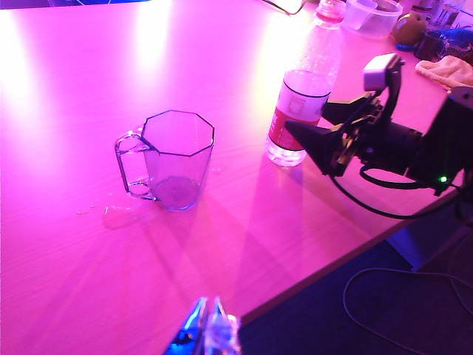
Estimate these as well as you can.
**What's the grasp width for the mug? [centimetres] Number only.**
10.0

**What's the distance to the mug from the camera position? [centimetres] Number only.**
41.0

**Camera distance of the bottle at (x=311, y=75)? [centimetres] Number only.**
40.8

